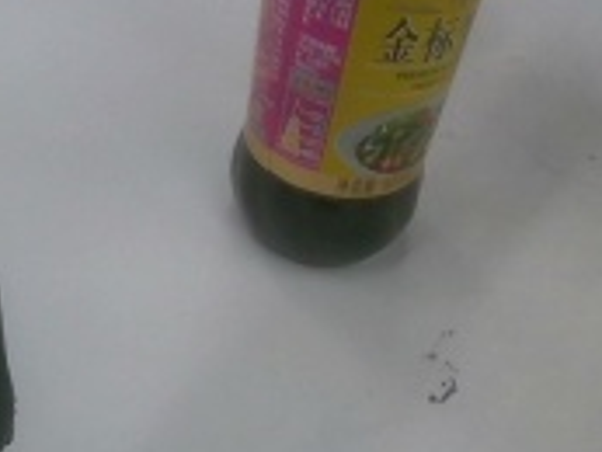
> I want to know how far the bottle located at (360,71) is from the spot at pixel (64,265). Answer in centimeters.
Approximately 11.4 centimetres
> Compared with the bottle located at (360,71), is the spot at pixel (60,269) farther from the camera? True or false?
True
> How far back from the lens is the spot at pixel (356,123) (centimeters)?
Approximately 21.6 centimetres
